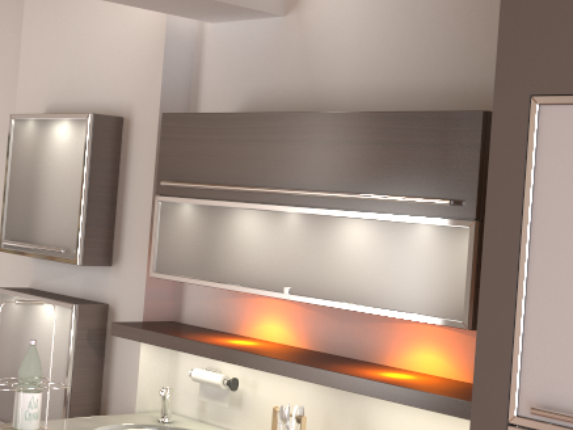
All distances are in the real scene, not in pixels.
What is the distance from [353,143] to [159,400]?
1.56 m

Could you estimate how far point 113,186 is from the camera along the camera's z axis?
4.60 m

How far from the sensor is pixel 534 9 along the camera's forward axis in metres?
2.76

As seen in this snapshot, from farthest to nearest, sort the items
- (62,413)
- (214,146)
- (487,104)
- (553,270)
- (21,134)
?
(21,134), (62,413), (214,146), (487,104), (553,270)

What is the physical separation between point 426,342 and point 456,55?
2.96 ft

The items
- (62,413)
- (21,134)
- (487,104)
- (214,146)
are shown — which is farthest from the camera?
(21,134)

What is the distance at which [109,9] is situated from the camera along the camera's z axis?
4.72m

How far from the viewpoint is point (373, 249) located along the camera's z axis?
3.46 metres

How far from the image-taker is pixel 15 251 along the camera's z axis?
15.9 ft

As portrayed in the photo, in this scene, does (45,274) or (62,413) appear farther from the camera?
(45,274)

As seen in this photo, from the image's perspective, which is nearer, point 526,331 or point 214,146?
point 526,331

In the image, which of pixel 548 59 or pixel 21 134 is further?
pixel 21 134

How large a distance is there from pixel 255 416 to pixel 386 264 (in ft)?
3.49

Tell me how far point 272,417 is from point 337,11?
145cm

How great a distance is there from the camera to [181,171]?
13.4 ft

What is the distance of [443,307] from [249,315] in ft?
3.76

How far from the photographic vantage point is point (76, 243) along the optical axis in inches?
178

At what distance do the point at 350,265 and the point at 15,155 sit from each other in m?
1.96

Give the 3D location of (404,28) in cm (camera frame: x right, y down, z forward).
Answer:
(38, -61, 381)

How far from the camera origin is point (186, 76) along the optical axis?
454 centimetres

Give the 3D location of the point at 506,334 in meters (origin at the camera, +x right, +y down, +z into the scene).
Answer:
(0.51, 0.28, 2.78)

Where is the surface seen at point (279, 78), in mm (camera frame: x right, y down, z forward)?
(-25, -497, 4213)

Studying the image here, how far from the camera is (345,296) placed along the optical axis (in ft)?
11.6
